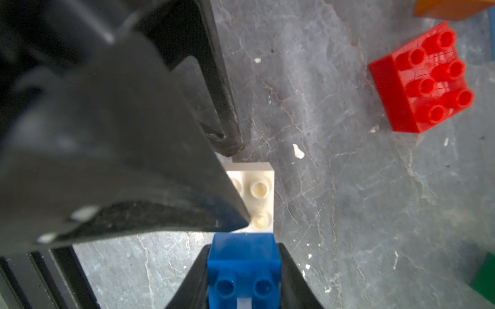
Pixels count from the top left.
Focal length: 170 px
Query: Align with the red two-by-three lego brick at (418, 76): left or right?
Result: Right.
Query: How far off are the gripper fingertips from the big blue brick at (245, 256)? Round it. Write numbers in words.
Result: Two centimetres.
Query: Estimate how much forward motion is left before the fingertips come level with the red two-by-three lego brick at (418, 76). Round it. Write numbers in words.
Result: Five centimetres.
Query: For the red two-by-three lego brick at (418, 76), give the up-or-down offset from the gripper's boresight in the wrist image. Round it. Write numbers in words.
Result: Up eight centimetres.
